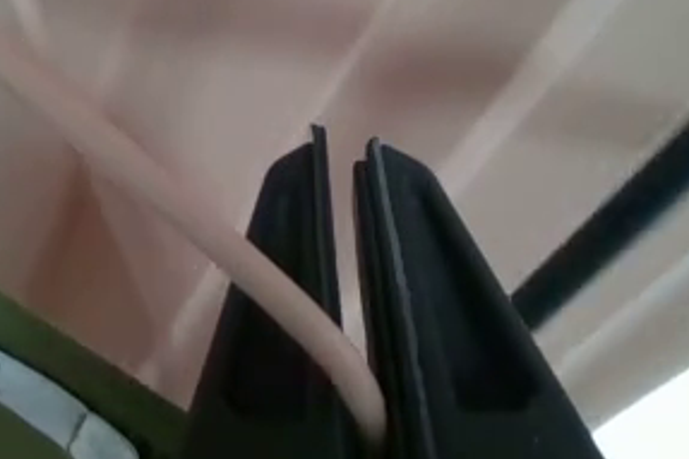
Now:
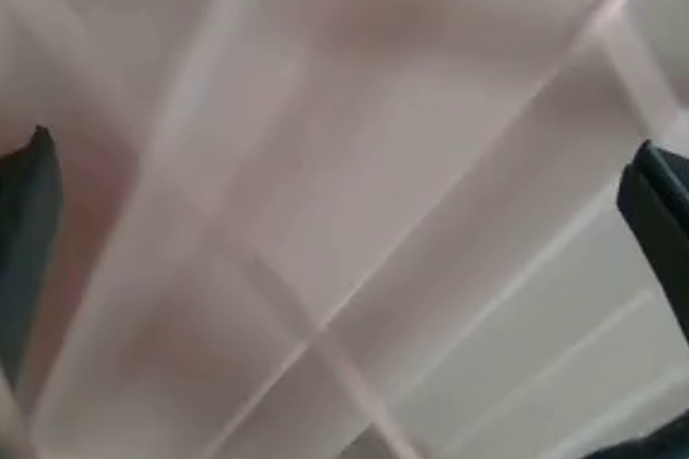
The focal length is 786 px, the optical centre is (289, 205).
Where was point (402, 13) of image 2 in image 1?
out of view
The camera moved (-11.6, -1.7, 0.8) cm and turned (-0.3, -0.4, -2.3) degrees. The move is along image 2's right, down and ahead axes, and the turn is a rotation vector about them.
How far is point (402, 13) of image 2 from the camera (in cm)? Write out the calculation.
Same point in image 1: out of view, so can't triangulate
Estimated depth ≈ 47.8 cm
